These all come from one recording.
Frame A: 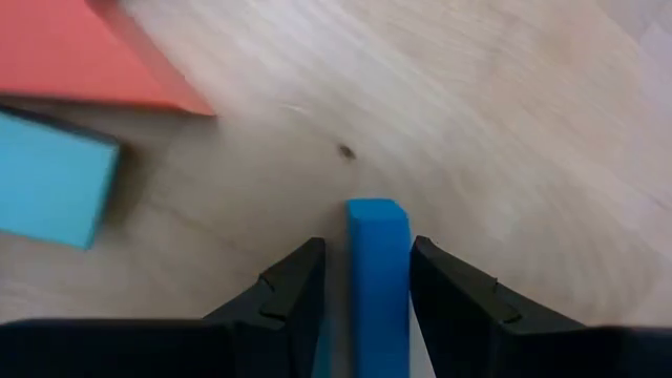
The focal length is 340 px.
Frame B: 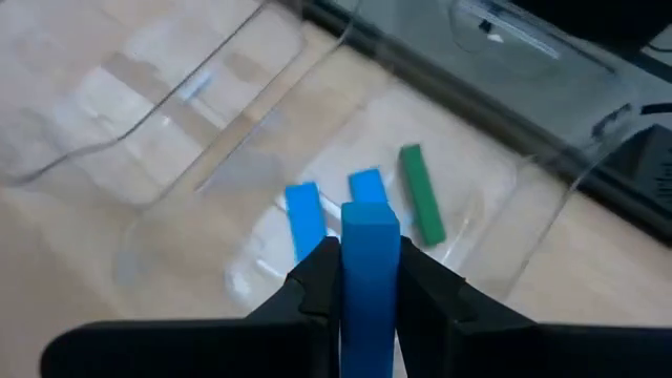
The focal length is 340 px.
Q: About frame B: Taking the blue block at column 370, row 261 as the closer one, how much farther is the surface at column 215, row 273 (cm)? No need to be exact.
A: ~18 cm
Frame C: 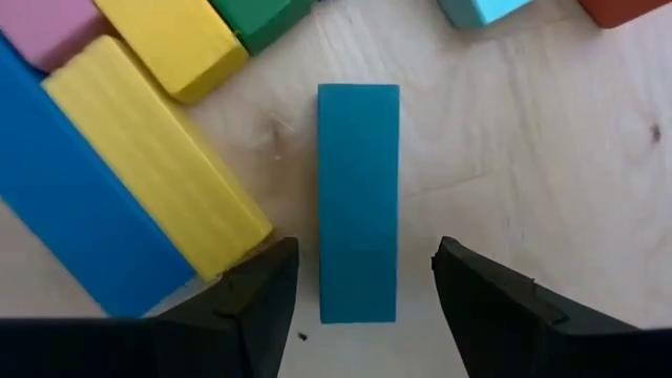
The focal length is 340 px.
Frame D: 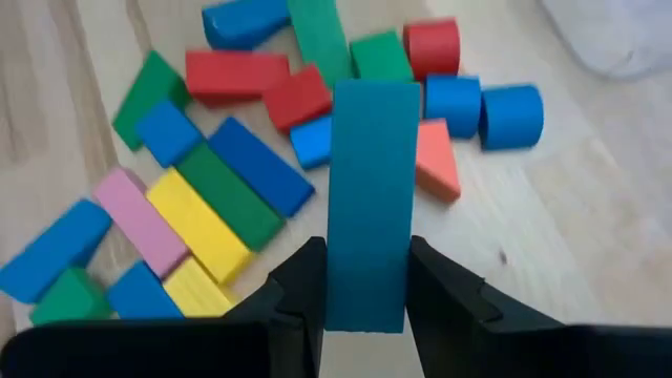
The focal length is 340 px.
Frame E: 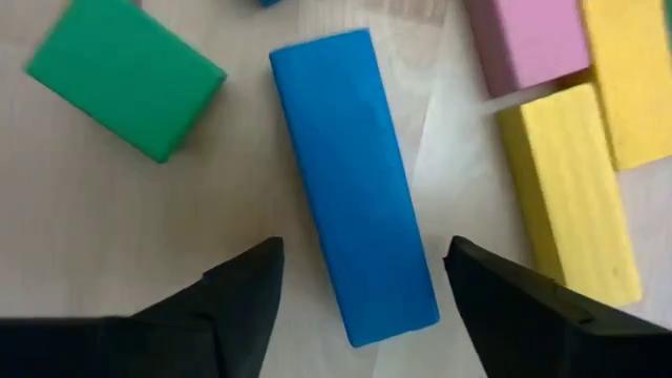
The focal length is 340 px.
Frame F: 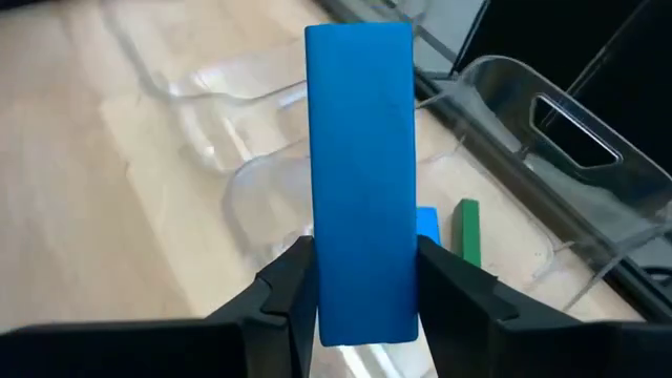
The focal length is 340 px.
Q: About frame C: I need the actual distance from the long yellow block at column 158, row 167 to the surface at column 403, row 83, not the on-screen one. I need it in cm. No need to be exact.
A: ~8 cm
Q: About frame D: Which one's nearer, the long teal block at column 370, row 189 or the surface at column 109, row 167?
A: the long teal block at column 370, row 189
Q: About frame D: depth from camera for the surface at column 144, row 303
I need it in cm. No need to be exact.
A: ~20 cm
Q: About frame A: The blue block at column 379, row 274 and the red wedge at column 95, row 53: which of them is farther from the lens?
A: the blue block
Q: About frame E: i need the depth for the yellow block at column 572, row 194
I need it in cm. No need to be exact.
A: ~10 cm
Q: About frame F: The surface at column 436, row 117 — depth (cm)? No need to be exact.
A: ~38 cm
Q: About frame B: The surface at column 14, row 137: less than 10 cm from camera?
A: no
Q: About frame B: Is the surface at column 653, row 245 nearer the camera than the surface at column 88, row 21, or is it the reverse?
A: the surface at column 653, row 245
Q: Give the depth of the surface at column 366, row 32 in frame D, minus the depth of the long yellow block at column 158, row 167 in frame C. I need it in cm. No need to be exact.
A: 13 cm
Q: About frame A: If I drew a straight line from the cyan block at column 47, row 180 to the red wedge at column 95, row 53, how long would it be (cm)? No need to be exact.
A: ~4 cm
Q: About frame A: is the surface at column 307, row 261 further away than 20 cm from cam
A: no
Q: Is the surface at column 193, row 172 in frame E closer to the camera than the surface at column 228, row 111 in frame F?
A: yes
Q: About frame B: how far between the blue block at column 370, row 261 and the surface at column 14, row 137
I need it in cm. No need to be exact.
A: ~38 cm
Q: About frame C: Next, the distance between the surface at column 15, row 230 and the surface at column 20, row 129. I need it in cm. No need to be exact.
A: ~4 cm
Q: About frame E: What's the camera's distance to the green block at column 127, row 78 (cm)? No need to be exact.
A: ~9 cm
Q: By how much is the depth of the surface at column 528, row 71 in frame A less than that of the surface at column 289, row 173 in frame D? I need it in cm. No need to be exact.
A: 9 cm
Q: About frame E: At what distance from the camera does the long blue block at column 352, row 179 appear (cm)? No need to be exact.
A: ~10 cm
